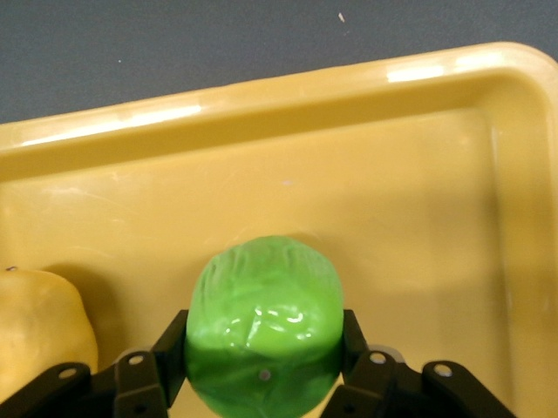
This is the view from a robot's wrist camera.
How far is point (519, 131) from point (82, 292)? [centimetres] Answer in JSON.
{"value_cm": 25.5}
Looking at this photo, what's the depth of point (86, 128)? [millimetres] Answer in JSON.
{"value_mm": 167}
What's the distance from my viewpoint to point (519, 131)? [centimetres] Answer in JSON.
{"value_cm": 17.0}
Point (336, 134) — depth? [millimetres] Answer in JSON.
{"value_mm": 183}
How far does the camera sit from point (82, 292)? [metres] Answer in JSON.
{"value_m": 0.196}
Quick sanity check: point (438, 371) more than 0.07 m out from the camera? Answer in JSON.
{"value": true}
